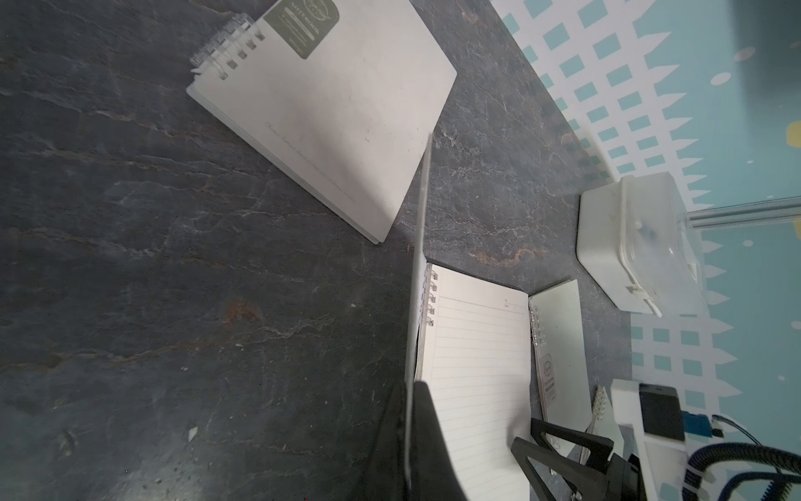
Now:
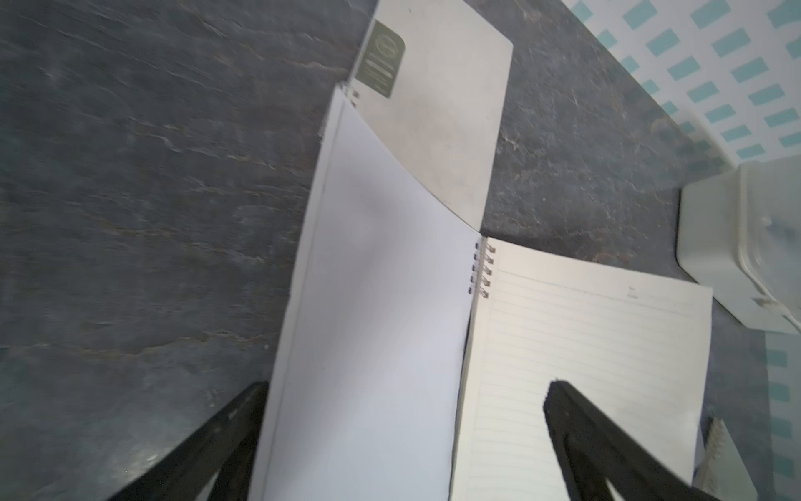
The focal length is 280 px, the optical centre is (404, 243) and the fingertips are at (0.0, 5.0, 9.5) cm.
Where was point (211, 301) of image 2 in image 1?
[68, 310]
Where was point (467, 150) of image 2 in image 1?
[390, 152]
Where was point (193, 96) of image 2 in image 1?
[36, 19]
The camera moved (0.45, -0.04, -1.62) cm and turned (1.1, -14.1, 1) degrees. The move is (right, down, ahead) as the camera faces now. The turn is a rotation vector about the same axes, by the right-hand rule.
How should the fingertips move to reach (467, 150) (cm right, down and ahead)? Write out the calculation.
Same point in image 1: (390, 152)
Lens distortion: small
With the camera's turn undone = (390, 152) rotated by (-1.1, 14.1, -1) degrees = (458, 156)
Disparity in x = 458 - 467 = -9 px, too small to triangulate
Estimated depth: about 27.0 cm
Right of the camera: about 6.1 cm
Down from the camera: about -8.3 cm
Offset = (right, down, depth) - fingertips = (6.1, -8.3, 27.0) - (0.0, 5.0, 9.5) = (6.1, -13.3, 17.5) cm
Between the fingers? no
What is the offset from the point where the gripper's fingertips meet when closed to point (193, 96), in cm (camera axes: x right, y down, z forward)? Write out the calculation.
Same point in image 1: (36, 19)
Lens distortion: small
With the camera's turn undone = (36, 19) rotated by (-1.1, 14.1, -1) degrees = (181, 81)
Disparity in y = 81 - 96 = -15 px
Pixels from centre = 81 - 243 = -162 px
Depth = (focal length * move down - pixels from centre * move ahead) / disparity = (280 * (-0.04) - (-162) * (-1.62)) / (-15) = (-11.2 - 262.44) / (-15) = -273.64 / (-15) = 18.2 cm
Right of the camera: about -13.7 cm
Down from the camera: about -8.9 cm
Offset = (right, down, depth) - fingertips = (-13.7, -8.9, 18.2) - (0.0, 5.0, 9.5) = (-13.7, -13.9, 8.7) cm
Between the fingers? no
